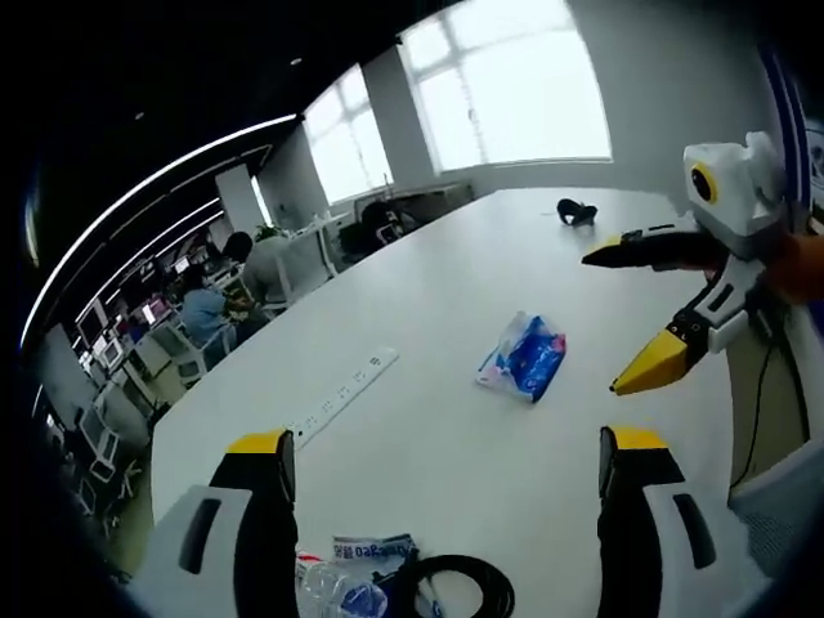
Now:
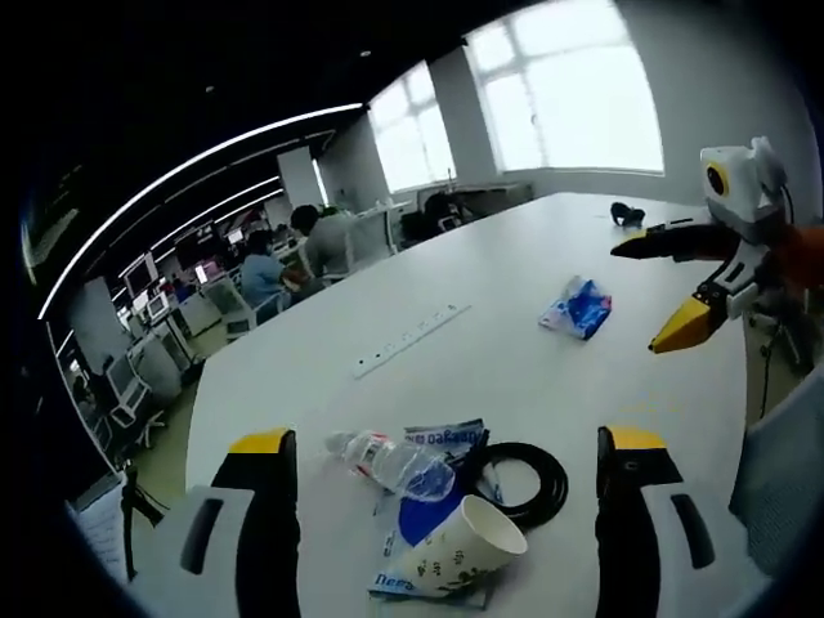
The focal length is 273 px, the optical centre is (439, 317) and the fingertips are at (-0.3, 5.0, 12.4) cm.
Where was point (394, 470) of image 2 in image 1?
[323, 594]
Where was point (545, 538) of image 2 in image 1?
out of view
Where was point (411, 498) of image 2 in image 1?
[350, 612]
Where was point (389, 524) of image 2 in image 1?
out of view
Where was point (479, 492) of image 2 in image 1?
[417, 612]
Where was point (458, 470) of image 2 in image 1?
[390, 592]
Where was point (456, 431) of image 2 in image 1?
[383, 546]
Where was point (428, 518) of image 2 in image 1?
out of view
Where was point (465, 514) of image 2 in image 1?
out of view
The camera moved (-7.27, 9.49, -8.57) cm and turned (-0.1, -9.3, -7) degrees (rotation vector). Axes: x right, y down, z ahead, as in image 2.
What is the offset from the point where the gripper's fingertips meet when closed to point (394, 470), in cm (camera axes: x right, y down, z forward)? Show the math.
Same point in image 1: (323, 594)
Lens distortion: too large to triangulate
Depth ≈ 23.8 cm
Right of the camera ≈ -4.4 cm
Down from the camera ≈ 15.2 cm
Offset = (right, down, depth) - fingertips = (-4.4, 15.2, 23.8) - (-0.3, 5.0, 12.4) = (-4.1, 10.2, 11.4) cm
Is that point where the fingertips would close? no
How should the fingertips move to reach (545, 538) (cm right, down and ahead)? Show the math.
Same point in image 1: out of view, so can't triangulate
Depth ≈ 17.8 cm
Right of the camera ≈ 9.9 cm
Down from the camera ≈ 20.7 cm
Offset = (right, down, depth) - fingertips = (9.9, 20.7, 17.8) - (-0.3, 5.0, 12.4) = (10.2, 15.7, 5.4) cm
Is that point where the fingertips would close? no
